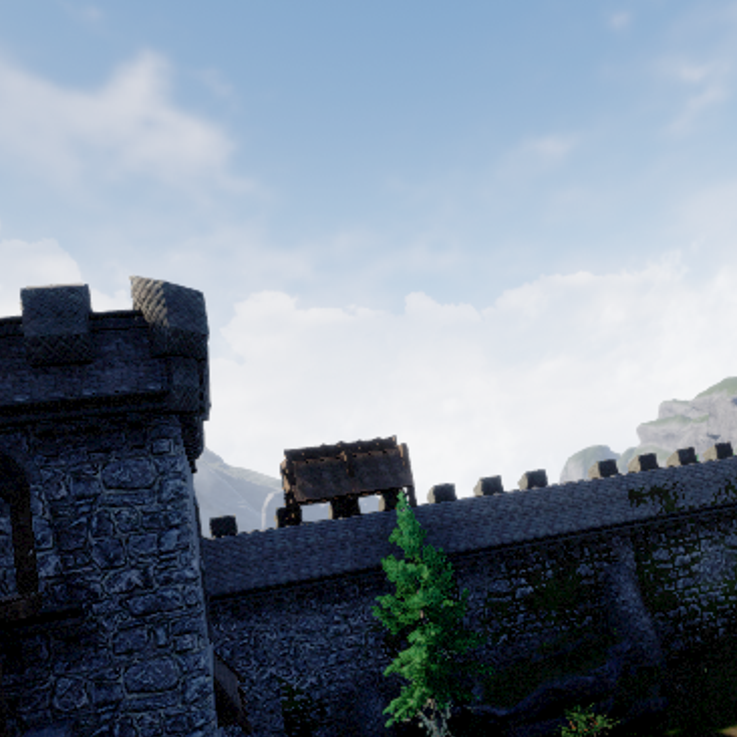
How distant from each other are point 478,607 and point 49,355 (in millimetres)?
24078

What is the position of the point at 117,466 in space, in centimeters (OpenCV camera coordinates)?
(-625, 255, 1615)

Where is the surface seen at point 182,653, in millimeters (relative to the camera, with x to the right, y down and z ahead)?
(-4597, 7114, 15360)

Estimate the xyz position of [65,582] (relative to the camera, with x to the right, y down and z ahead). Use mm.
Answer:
(-7261, 5230, 15199)

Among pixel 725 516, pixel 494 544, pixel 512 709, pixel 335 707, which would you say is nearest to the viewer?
pixel 512 709

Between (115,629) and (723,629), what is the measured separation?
3363 cm

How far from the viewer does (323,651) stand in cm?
2928

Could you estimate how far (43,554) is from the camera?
15.1 metres

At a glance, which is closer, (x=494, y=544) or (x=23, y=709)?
(x=23, y=709)

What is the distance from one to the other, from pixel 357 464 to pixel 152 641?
18.4m

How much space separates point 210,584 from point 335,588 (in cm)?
586

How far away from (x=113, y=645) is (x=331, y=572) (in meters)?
15.7

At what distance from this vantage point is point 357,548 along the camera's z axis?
3037cm

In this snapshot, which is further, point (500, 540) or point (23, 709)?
point (500, 540)

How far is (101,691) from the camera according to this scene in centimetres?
1476

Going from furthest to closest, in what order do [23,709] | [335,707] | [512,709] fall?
[335,707] > [512,709] > [23,709]

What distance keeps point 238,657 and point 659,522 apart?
23.5 meters

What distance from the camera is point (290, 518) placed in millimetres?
33579

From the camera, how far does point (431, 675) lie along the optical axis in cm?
2239

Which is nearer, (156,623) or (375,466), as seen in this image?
(156,623)

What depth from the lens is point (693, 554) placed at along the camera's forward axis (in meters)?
35.1

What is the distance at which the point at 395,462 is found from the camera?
109 ft

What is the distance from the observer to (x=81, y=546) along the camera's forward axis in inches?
610
